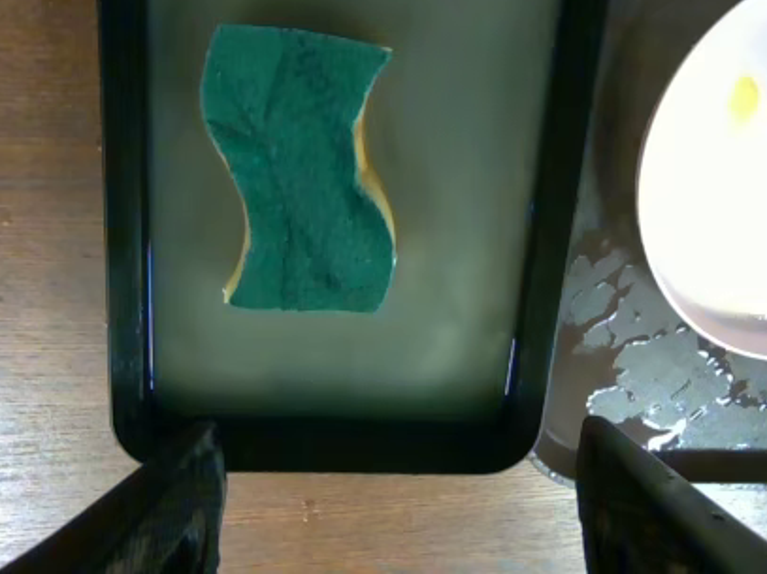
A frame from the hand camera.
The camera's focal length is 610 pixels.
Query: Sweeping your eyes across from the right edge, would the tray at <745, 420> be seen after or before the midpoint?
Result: before
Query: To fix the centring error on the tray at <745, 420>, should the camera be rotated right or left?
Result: right
